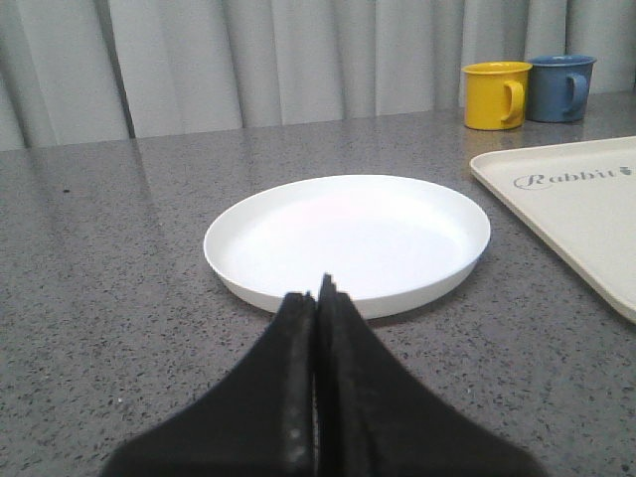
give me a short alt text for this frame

Dishes and mugs on a speckled tabletop

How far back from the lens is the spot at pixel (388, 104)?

~704 mm

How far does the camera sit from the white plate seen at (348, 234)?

~359 mm

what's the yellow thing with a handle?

a mug

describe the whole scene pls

A shallow white oval dish sits in the middle of a dark speckled surface, with a cream tray-like item with writing on it at the right. A yellow mug and a blue mug are at the back right, in front of a pale paneled backdrop. A dark pointed shape, probably part of the gripper, comes up from the bottom edge.

